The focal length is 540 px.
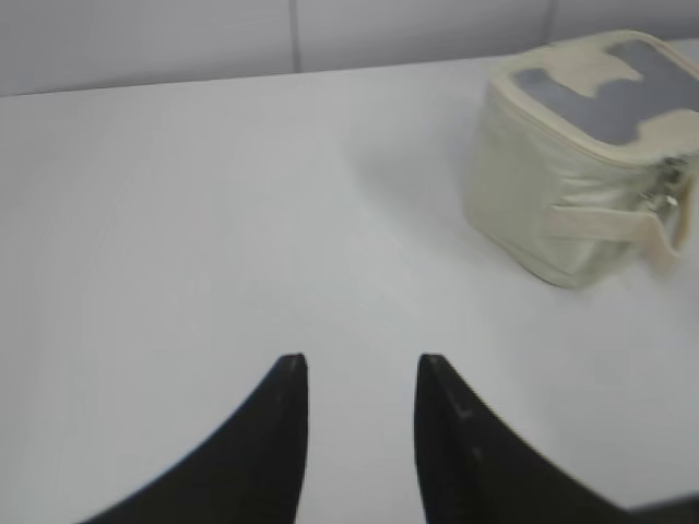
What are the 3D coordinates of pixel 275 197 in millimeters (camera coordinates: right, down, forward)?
(-72, -46, 521)

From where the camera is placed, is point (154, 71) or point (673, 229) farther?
point (154, 71)

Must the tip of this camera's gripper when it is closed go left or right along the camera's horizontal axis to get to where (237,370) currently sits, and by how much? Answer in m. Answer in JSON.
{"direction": "left", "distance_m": 0.085}

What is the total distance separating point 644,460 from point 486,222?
21.1cm

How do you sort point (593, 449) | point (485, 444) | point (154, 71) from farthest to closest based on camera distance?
point (154, 71)
point (593, 449)
point (485, 444)

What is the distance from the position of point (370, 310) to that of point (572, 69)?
0.247 m

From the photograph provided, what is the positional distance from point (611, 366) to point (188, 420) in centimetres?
30.8

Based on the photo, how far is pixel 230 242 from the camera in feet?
1.571

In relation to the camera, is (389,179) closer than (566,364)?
No

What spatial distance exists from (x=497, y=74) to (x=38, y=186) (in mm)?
433

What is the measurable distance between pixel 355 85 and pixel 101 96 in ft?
0.978

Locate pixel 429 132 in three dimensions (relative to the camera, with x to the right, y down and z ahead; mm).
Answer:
(89, -124, 596)

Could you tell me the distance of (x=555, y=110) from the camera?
38.3 centimetres

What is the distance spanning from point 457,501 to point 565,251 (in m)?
0.368

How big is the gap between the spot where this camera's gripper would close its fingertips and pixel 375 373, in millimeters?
281

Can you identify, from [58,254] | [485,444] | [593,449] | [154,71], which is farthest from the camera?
[154,71]

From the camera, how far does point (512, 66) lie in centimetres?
42.6

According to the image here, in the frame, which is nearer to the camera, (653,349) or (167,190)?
(653,349)

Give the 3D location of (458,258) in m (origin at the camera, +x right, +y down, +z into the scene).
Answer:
(0.096, 0.012, 0.472)

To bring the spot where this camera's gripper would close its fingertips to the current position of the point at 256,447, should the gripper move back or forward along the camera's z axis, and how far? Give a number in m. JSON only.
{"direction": "back", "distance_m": 0.040}

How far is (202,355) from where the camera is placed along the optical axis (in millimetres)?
402

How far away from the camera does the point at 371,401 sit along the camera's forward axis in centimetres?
37.9

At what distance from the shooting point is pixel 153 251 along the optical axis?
469 millimetres

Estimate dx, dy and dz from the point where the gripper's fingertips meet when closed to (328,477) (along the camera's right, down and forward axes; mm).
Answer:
(-16, 113, 224)

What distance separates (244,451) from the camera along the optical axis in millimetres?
79

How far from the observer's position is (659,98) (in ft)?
1.261

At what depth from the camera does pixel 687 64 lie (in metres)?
0.406
